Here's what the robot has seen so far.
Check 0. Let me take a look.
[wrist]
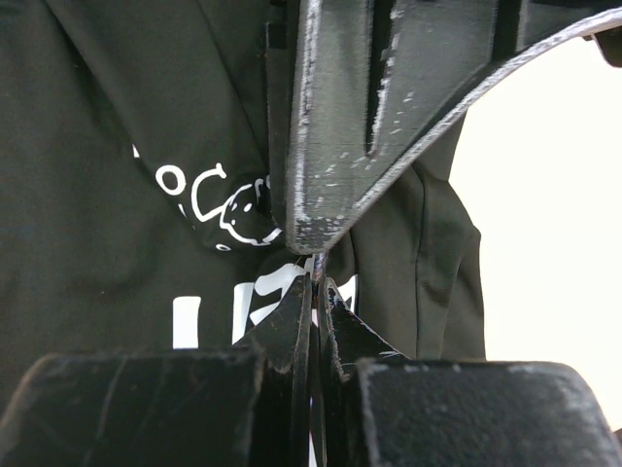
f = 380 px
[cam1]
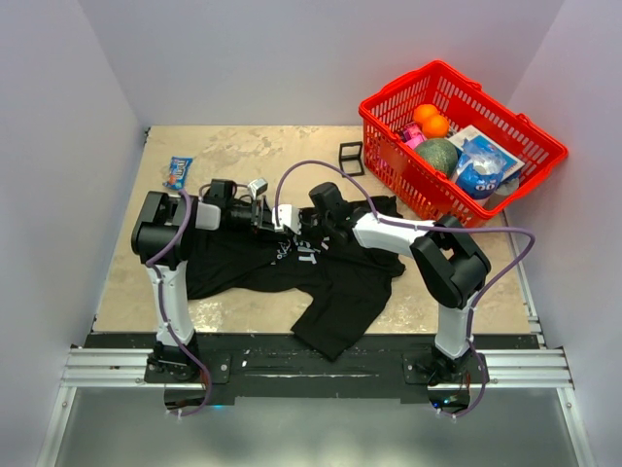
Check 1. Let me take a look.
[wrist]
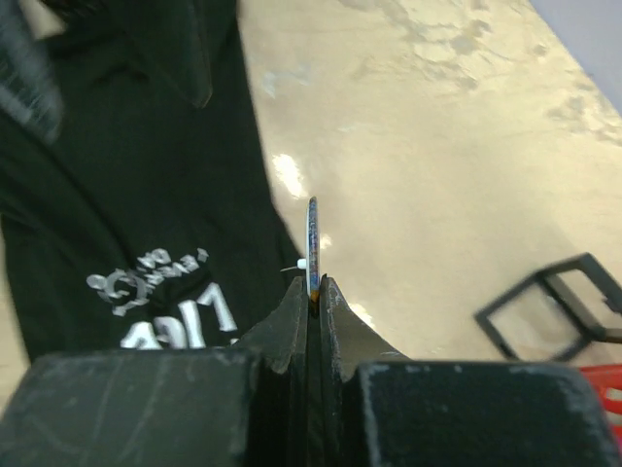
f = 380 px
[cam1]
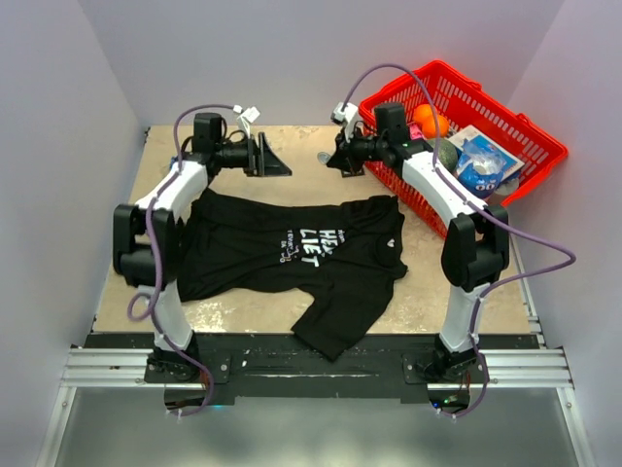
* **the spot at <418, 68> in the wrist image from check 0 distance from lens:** 9.5cm
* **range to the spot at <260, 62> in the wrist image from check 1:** 40.5cm
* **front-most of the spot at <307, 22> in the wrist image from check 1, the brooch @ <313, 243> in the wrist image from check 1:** The brooch @ <313, 243> in the wrist image from check 1
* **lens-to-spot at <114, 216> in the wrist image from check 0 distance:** 15.9cm
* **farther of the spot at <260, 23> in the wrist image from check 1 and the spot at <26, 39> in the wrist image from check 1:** The spot at <260, 23> in the wrist image from check 1
